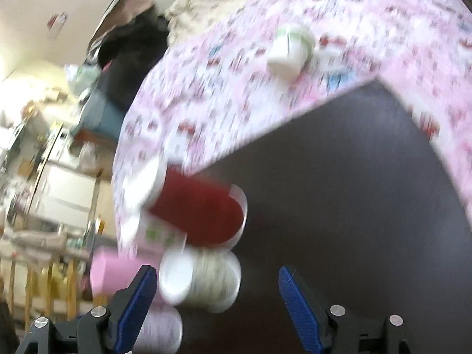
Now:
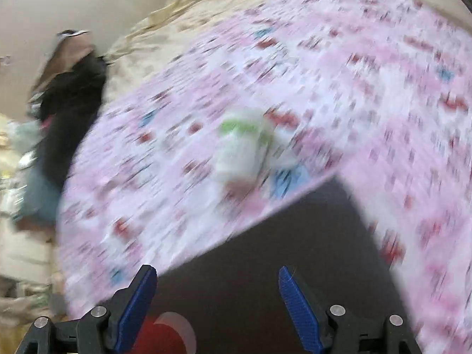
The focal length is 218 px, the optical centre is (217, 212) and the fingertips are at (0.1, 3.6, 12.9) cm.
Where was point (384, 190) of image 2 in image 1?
[415, 85]
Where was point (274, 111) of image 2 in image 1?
[327, 37]
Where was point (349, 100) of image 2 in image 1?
[385, 31]
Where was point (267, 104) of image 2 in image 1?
[320, 33]
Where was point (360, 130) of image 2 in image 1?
[394, 48]
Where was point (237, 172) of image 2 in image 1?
[285, 61]
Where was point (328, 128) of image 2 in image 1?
[369, 46]
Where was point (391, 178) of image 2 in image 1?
[420, 77]
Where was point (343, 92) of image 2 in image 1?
[380, 27]
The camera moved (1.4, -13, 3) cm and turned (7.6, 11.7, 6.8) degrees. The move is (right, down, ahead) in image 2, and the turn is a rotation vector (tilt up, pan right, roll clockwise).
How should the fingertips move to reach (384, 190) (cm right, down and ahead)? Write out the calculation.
Same point in image 1: (415, 85)
Lens distortion: too large to triangulate
Depth: about 17.0 cm
Right of the camera: about 16.8 cm
Down from the camera: about -2.2 cm
Offset = (right, down, depth) - fingertips = (16.8, -2.2, 17.0) - (0.1, 3.6, 12.9) = (16.7, -5.8, 4.1) cm
Is that point where the fingertips would close? no
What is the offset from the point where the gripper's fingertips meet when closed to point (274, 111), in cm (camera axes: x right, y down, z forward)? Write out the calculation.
Same point in image 1: (327, 37)
Lens distortion: too large to triangulate
Depth: about 27.3 cm
Right of the camera: about 8.0 cm
Down from the camera: about -14.0 cm
Offset = (right, down, depth) - fingertips = (8.0, -14.0, 27.3) - (0.1, 3.6, 12.9) = (7.9, -17.6, 14.4) cm
Is that point where the fingertips would close? no
